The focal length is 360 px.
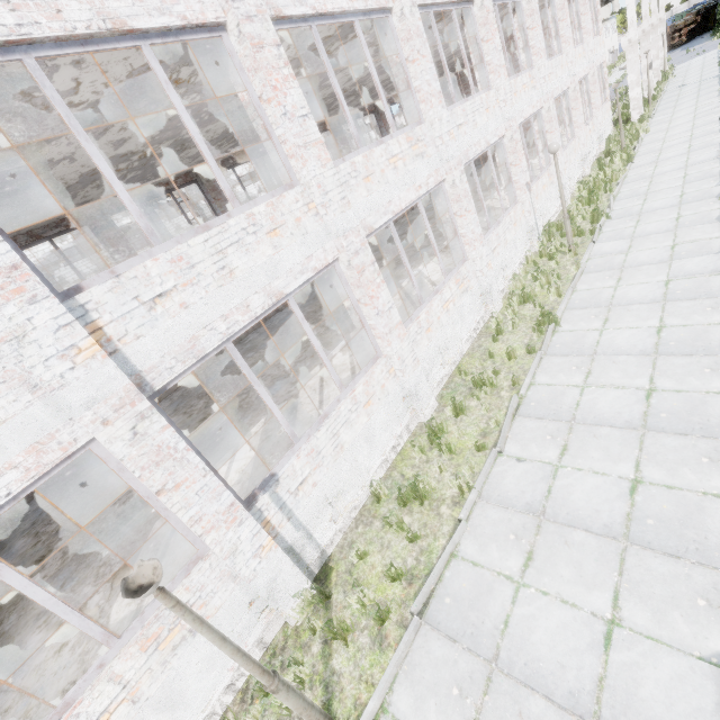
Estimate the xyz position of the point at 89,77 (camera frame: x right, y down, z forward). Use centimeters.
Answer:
(-392, -410, 521)

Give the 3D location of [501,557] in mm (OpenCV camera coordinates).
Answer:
(1990, 2783, 5074)

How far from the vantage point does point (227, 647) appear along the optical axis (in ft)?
11.1

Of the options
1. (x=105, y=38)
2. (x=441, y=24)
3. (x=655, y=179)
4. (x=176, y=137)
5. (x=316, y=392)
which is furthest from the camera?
(x=655, y=179)

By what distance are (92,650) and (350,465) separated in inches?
182

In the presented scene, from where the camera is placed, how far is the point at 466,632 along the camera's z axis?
452 centimetres

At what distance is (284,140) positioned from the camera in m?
5.63

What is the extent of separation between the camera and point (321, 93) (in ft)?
42.9

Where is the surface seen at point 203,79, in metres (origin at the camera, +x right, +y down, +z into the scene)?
(-3.11, -5.56, 7.12)

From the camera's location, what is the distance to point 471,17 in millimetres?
10273

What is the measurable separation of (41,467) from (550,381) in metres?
8.16

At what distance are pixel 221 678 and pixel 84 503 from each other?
694cm

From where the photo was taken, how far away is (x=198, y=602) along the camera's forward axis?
15.5ft

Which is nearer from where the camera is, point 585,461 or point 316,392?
point 585,461

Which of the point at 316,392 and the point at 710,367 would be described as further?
the point at 316,392

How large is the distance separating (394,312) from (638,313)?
18.3ft

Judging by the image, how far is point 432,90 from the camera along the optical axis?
26.9 ft

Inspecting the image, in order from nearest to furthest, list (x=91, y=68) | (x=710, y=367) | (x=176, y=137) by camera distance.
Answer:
(x=91, y=68)
(x=710, y=367)
(x=176, y=137)

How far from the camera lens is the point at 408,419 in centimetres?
796

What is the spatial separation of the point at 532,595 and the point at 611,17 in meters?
114

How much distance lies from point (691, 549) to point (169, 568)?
7.41 meters

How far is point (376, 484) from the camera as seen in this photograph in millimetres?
6770

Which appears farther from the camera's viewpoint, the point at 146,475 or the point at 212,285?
the point at 212,285
